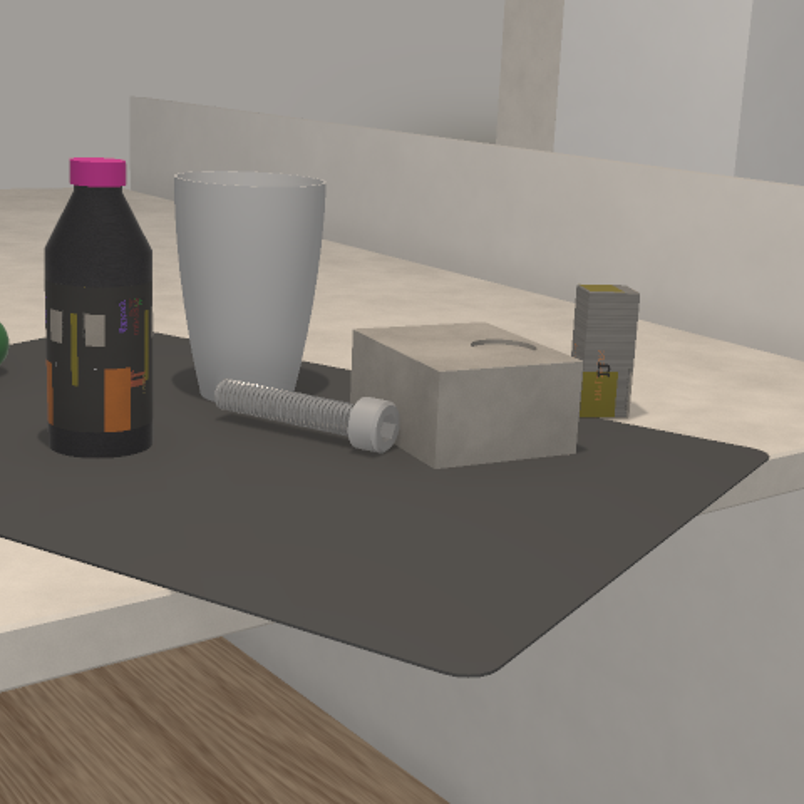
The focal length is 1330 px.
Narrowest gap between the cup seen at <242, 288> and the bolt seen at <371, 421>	2.0 cm
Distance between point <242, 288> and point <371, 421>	13.6 cm
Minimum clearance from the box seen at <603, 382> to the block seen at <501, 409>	4.8 cm
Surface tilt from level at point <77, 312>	90°
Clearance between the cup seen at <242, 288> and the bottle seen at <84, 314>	6.9 cm
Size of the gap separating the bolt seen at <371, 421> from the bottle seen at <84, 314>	5.2 cm
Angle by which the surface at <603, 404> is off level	90°
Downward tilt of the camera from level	15°
